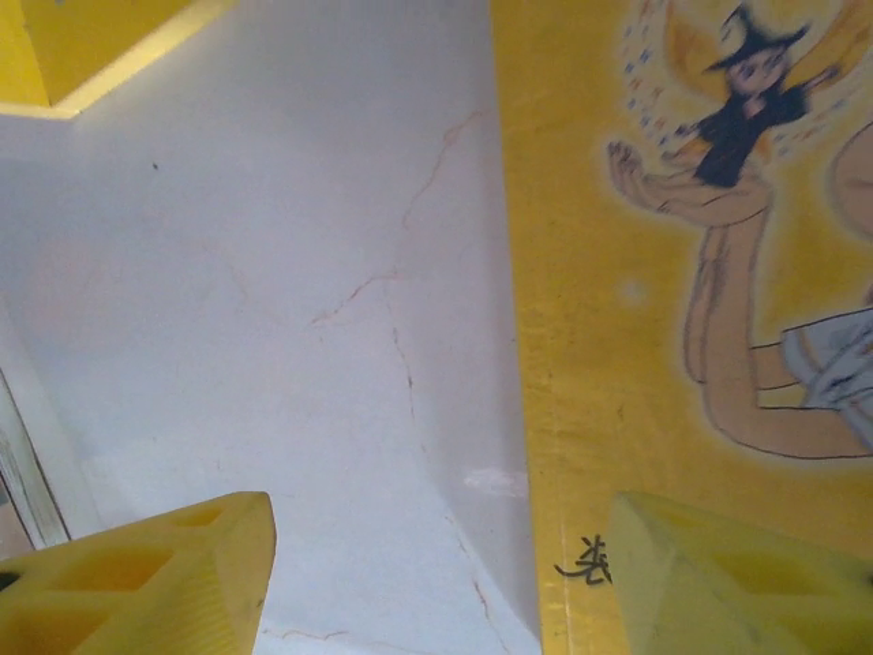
(1) How much reach is still needed along the approach axis to get level with the spot near column 655, row 341? Tell me briefly.
Solution: Around 3.4 cm to go.
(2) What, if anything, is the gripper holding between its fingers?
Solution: It is holding nothing.
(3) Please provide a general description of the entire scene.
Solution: Two yellow gripper fingers extend into view at the bottom, in front of a pale, cracked surface. On the right is a yellow panel bearing a drawing of an outstretched hand that supports a small figure in dark clothing, with a black handwritten mark below. Another yellow object is partly visible in the upper left corner.
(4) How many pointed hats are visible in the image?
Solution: One pointed hat.
(5) Up or down, and how much, to bring the fingers in line with the spot near column 655, row 341 in the wrist camera picture? Tell me briefly.
Solution: 1.7 cm up.
(6) Could you tell me how far to the left or right the spot near column 655, row 341 is from the fingers? Tell me briefly.
Solution: That's 4.6 cm to the right.
